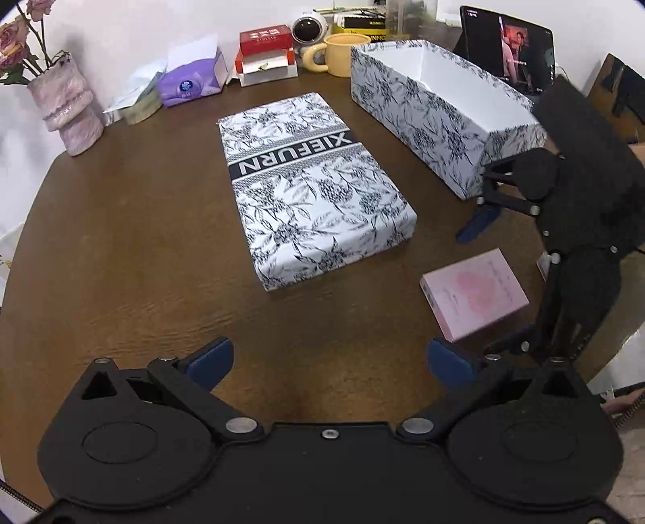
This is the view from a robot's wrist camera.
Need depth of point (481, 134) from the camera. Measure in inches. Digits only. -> 10.1
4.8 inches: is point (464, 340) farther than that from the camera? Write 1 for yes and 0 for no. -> 1
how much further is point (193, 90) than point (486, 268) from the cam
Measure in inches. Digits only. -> 8.9
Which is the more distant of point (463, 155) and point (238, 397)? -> point (463, 155)
